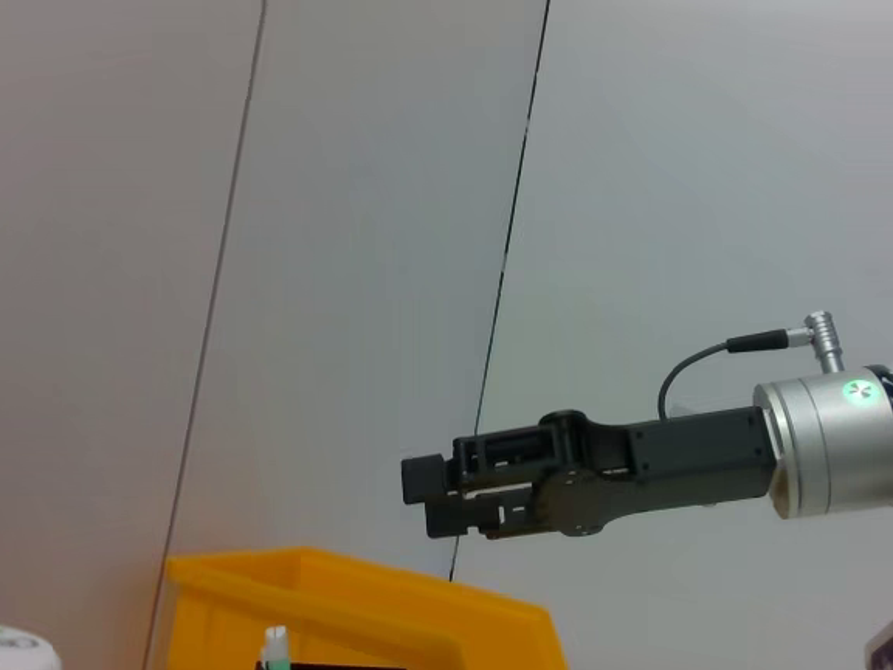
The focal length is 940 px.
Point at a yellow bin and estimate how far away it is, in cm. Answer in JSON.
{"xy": [482, 647], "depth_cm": 58.9}
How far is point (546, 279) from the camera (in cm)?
94.5
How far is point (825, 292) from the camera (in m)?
0.844
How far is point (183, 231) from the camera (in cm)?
56.0
